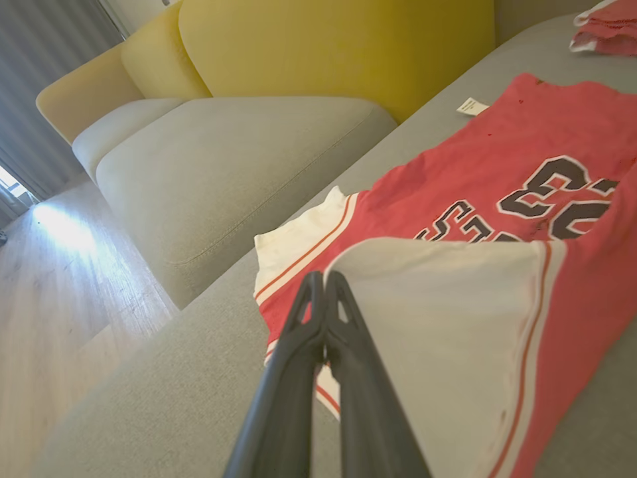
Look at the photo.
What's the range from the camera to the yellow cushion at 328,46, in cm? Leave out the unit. 74.4
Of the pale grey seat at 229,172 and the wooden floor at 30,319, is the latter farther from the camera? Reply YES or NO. YES
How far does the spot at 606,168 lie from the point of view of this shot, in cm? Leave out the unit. 26.3
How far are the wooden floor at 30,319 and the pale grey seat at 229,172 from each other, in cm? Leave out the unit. 133.7
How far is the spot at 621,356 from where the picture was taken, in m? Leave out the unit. 0.178
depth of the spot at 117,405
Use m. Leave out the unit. 0.313
